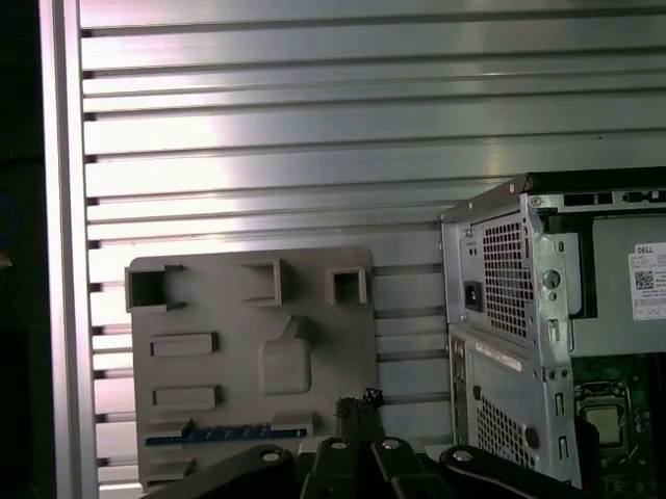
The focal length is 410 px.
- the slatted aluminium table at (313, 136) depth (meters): 0.38
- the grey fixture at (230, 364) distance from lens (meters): 0.37
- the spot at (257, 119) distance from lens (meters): 0.38
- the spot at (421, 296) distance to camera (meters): 0.38
